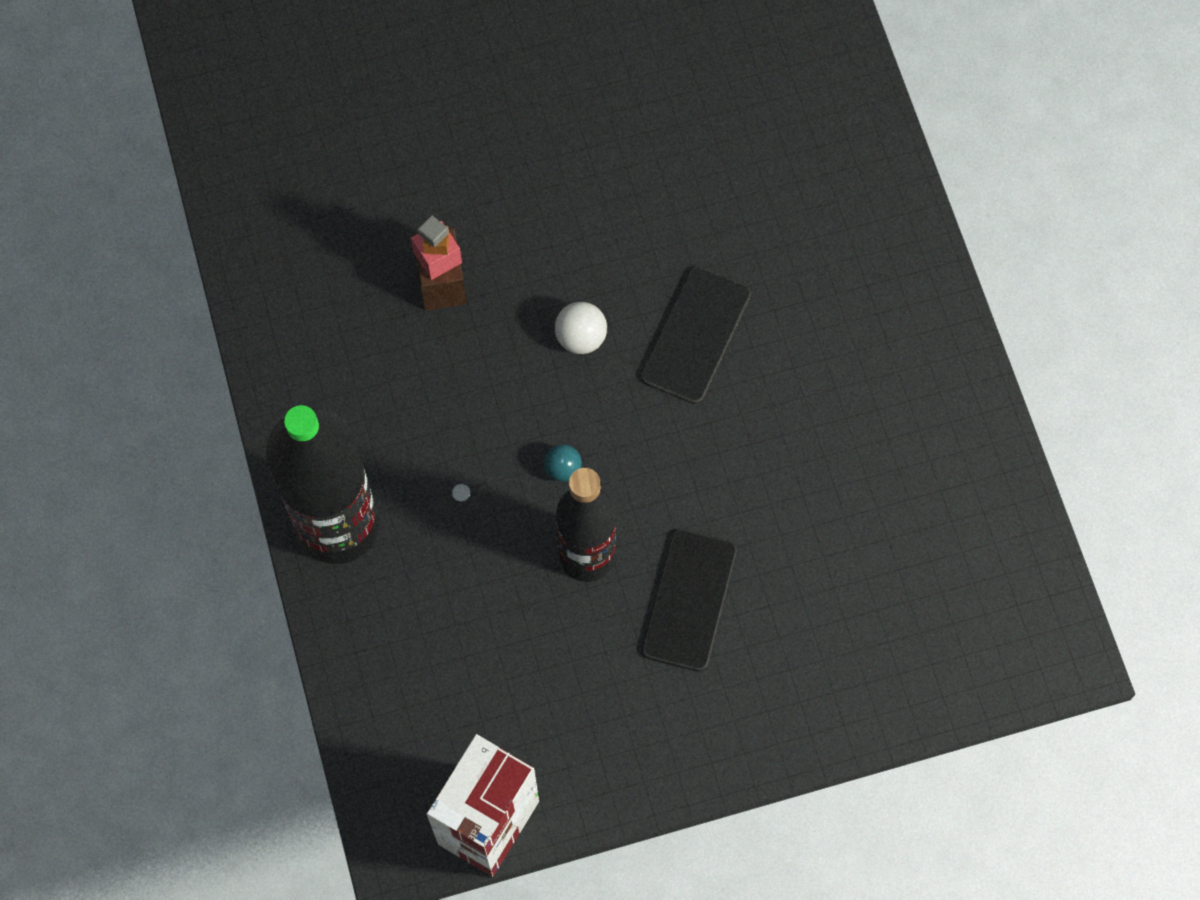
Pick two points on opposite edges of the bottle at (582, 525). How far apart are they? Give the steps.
Actual span: about 5.8 cm
Edges: (557, 525), (615, 525)
Apparent span = 615 - 557 = 58 px
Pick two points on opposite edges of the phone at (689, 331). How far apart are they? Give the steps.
Actual span: about 7.2 cm
Edges: (666, 321), (725, 348)
Apparent span = sqrt((725 - 666)^2 + (348 - 321)^2) = 65 px
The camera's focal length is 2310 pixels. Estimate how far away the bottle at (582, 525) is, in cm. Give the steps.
Distance = focal length * actual span / apparent span = 2310 * 5.8 / 58 = 231.0 cm
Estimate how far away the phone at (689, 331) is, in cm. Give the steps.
Distance = focal length * actual span / apparent span = 2310 * 7.2 / 65 = 255.9 cm
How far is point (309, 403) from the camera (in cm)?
251.6
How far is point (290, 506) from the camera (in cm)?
230.7
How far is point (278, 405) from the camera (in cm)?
251.6
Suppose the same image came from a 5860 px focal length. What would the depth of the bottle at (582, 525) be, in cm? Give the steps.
Distance = focal length * actual span / apparent span = 5860 * 5.8 / 58 = 586.0 cm
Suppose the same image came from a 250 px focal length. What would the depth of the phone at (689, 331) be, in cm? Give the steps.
Distance = focal length * actual span / apparent span = 250 * 7.2 / 65 = 27.7 cm
